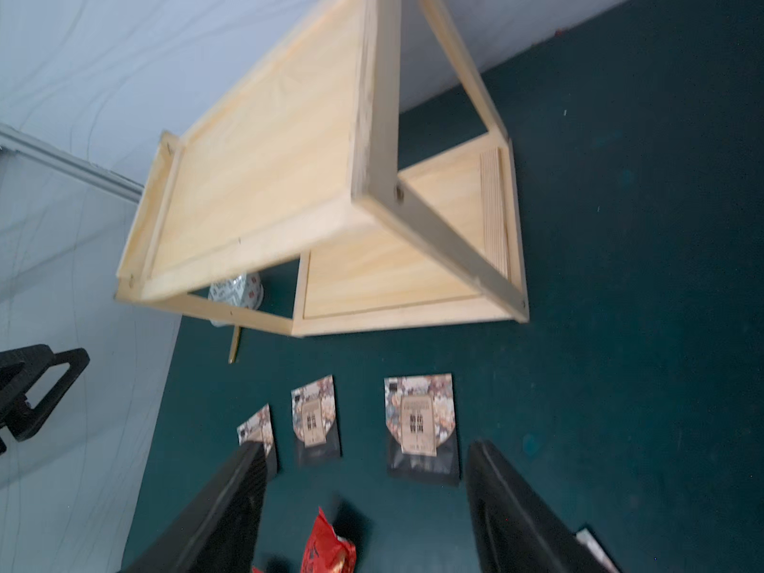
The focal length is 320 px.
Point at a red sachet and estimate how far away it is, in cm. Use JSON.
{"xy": [330, 554], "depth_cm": 31.2}
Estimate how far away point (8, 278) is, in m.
0.59
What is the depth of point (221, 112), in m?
0.30
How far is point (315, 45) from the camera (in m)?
0.22
